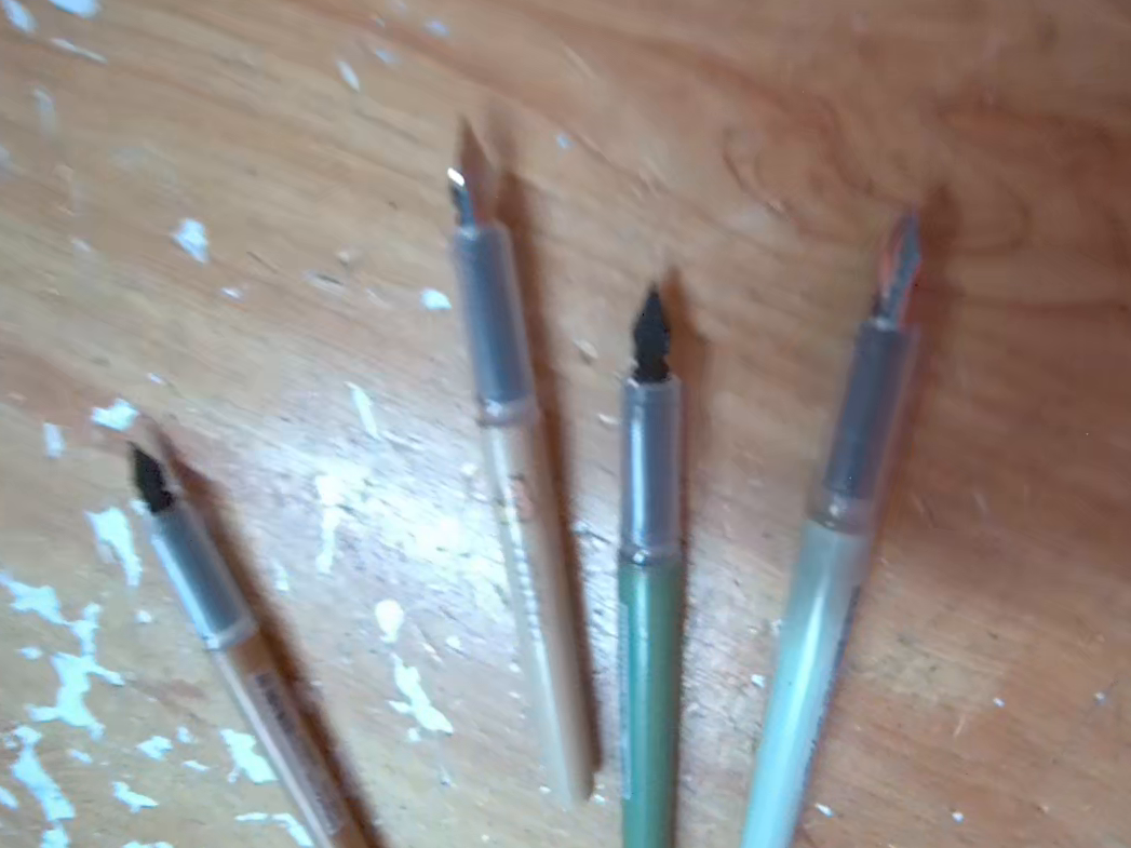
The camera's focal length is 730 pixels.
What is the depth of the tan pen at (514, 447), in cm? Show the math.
True size ≈ 11.6 cm
Edge pixels: (468, 177), (575, 801)
Size in the image = √((575 − 468)² + (801 − 177)²) = 633 px
Depth = focal length × true size / size in the image = 730 × 11.6 / 633 = 13.4 cm
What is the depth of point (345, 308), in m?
0.137
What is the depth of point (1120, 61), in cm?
9.8
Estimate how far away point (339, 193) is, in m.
0.130
